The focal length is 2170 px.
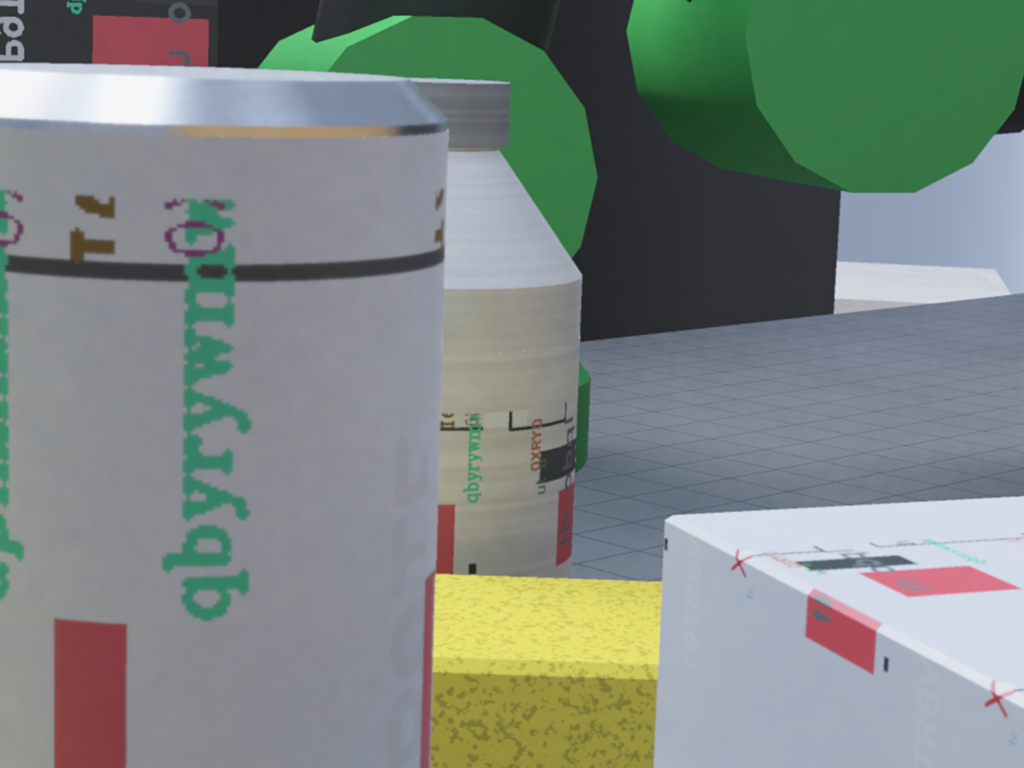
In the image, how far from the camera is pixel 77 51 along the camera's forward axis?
58.8 centimetres

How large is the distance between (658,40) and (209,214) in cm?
53.3

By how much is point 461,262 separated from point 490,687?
0.341ft

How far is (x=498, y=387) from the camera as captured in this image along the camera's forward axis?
0.431 meters

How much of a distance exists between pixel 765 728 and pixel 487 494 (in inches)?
6.97

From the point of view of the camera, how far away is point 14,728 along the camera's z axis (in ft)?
0.673

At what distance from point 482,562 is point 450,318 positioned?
0.165 ft

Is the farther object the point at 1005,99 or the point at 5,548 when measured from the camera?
the point at 1005,99

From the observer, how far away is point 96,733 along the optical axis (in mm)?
202

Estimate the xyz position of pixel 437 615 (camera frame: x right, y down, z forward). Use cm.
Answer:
(-1.3, 4.1, 38.1)

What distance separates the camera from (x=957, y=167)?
2.198ft

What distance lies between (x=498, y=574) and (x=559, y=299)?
5.7cm

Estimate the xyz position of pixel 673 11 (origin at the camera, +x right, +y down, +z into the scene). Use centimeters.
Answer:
(5.2, -12.1, 70.2)

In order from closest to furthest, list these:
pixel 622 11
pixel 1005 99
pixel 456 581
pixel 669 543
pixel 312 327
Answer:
pixel 312 327, pixel 669 543, pixel 456 581, pixel 1005 99, pixel 622 11

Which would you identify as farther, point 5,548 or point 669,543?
point 669,543

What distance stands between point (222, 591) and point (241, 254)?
31 millimetres

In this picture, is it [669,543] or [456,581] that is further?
[456,581]

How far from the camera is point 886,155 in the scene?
66.2 centimetres

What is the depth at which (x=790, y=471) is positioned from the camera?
714mm

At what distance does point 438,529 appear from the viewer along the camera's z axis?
1.419 ft

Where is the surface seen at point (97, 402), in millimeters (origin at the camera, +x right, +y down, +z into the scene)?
(-38, 2, 197)

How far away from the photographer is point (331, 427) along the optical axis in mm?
204

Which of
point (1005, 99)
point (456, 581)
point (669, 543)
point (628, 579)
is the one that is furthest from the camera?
point (1005, 99)
